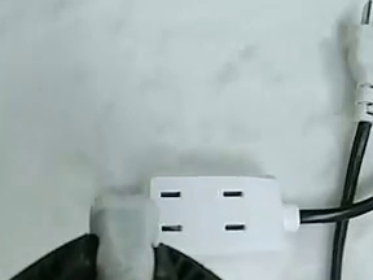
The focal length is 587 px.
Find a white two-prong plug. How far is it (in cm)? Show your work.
Pixel: (124, 243)
Opposite edges: (97, 267), (153, 266)
Size in pixels = sqrt((153 - 97)^2 + (267 - 266)^2) = 56 px
Real size: about 1.2 cm
Depth = focal length * real size / size in pixels = 587 * 1.2 / 56 = 12.6 cm
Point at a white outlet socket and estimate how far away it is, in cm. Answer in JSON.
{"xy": [220, 210], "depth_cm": 20.7}
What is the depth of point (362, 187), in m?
0.23
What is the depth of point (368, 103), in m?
0.24
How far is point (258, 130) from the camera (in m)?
0.24
